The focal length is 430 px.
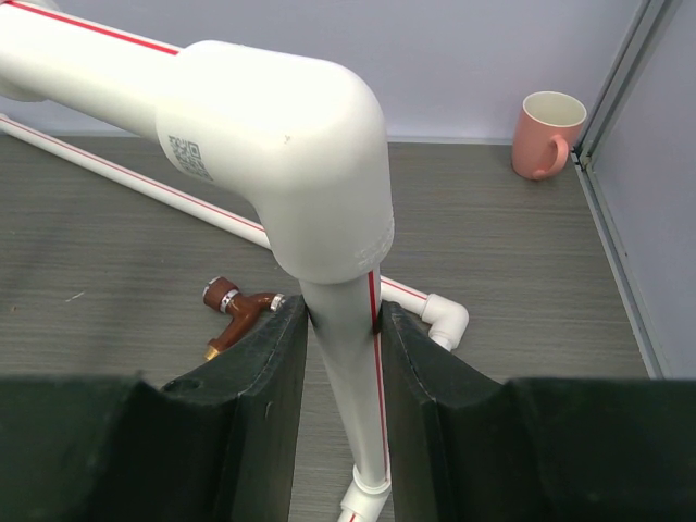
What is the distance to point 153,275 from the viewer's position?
21.52 inches

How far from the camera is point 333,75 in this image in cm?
8.3

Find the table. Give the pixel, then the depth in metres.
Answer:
(131, 277), 0.547 metres

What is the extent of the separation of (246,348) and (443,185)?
57.5 cm

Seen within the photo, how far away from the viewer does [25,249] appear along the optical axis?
581mm

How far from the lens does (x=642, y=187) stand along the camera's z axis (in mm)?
568

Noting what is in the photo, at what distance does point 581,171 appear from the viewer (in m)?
0.70

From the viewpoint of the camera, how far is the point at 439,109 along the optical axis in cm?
68.5

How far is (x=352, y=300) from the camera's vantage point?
12.1 centimetres

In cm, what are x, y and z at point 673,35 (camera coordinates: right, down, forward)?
(39.6, -27.5, 51.6)

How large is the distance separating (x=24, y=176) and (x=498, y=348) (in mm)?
754

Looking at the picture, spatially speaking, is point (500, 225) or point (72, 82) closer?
point (72, 82)

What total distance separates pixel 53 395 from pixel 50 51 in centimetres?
11.3

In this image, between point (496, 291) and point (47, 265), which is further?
point (47, 265)

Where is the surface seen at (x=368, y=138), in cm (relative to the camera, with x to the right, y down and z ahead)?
(0.4, -2.4, 8.4)

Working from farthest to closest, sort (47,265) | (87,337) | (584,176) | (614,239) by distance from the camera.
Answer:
1. (584,176)
2. (614,239)
3. (47,265)
4. (87,337)

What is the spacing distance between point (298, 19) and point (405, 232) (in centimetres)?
33.5

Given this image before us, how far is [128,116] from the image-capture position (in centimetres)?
10.1
